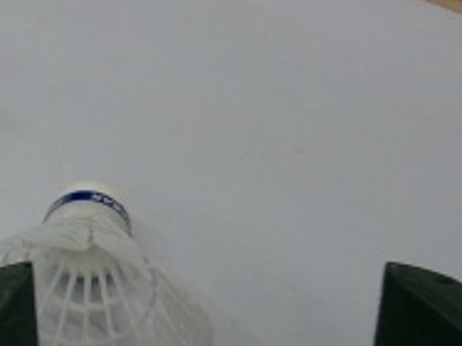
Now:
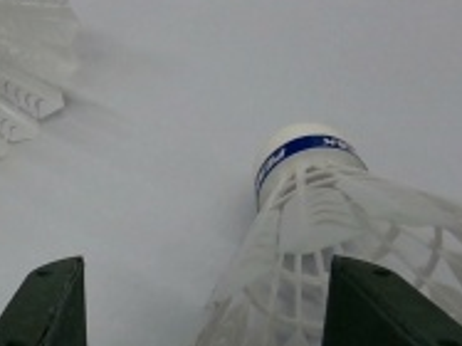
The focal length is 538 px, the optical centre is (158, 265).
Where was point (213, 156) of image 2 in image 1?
[32, 202]
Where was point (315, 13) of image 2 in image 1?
[149, 97]
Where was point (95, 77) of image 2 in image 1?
out of view
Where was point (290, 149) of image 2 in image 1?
[68, 199]
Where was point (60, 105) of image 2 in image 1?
out of view
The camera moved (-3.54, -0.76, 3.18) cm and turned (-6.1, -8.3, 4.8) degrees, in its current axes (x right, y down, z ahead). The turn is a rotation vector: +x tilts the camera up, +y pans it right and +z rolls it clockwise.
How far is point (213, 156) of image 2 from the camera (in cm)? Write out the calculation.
Match in image 1: (32, 202)
Lens distortion: small
With the camera's turn undone = (32, 202) rotated by (6.1, 8.3, -4.8) degrees = (103, 153)
Shift in x = 103 - 213 = -110 px
Pixels from centre = 103 - 158 = -55 px
Depth = (focal length × move right - pixels from centre × move ahead) / shift = (538 × (-3.54) - (-55) × 3.18) / (-110) = (-1904.52 - (-174.9)) / (-110) = -1729.62 / (-110) = 15.7 cm
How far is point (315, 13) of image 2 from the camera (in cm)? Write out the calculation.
Match in image 1: (149, 97)
Lens distortion: small
With the camera's turn undone = (149, 97) rotated by (6.1, 8.3, -4.8) degrees = (211, 28)
Shift in x = 211 - 315 = -104 px
Pixels from centre = 211 - 158 = 53 px
Depth = (focal length × move right - pixels from centre × move ahead) / shift = (538 × (-3.54) - 53 × 3.18) / (-104) = (-1904.52 - 168.54) / (-104) = -2073.06 / (-104) = 19.9 cm
